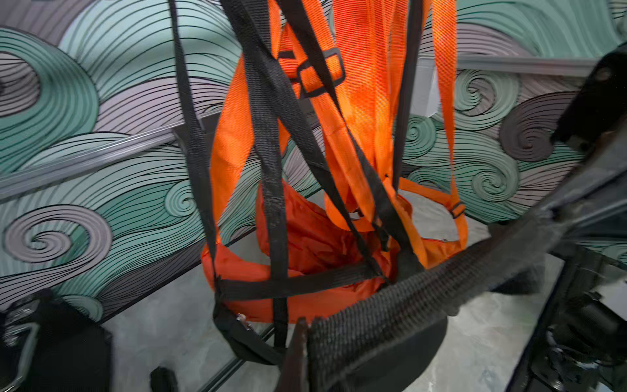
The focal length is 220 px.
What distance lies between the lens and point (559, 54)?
0.496 meters

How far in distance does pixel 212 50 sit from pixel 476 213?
0.959m

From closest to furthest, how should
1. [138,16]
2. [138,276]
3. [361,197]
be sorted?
1. [361,197]
2. [138,16]
3. [138,276]

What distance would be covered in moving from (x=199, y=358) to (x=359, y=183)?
533 mm

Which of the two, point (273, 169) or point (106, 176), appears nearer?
point (273, 169)

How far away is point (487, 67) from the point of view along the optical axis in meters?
0.591

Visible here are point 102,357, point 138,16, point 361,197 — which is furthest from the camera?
point 102,357

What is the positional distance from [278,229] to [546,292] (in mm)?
673

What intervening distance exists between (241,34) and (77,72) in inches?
18.93

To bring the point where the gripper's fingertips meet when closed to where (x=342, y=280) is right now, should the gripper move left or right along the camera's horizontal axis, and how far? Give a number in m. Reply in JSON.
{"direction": "right", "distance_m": 0.048}

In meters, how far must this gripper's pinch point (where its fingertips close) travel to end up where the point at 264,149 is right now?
0.164

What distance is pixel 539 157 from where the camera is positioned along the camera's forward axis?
1.941 ft

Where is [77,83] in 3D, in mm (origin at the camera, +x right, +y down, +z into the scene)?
(-459, -218, 434)

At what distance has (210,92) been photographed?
1.920ft

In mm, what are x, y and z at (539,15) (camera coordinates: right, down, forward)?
(523, -393, 498)

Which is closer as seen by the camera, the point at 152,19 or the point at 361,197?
the point at 361,197

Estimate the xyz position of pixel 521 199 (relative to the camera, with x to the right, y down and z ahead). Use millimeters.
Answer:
(642, -3, 663)

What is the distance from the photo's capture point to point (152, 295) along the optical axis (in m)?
0.650

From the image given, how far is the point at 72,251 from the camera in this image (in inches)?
20.99

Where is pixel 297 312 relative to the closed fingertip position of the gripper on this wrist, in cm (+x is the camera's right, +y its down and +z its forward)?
(-1.9, 11.4, 24.9)

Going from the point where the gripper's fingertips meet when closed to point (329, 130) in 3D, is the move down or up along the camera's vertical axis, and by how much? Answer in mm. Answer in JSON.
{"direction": "up", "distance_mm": 122}

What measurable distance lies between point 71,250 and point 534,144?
1210 millimetres

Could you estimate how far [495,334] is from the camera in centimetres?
46.6

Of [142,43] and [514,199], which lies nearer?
[142,43]

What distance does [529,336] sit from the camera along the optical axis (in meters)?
0.458

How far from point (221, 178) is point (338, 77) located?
0.168 meters

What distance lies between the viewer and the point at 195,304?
1.992 feet
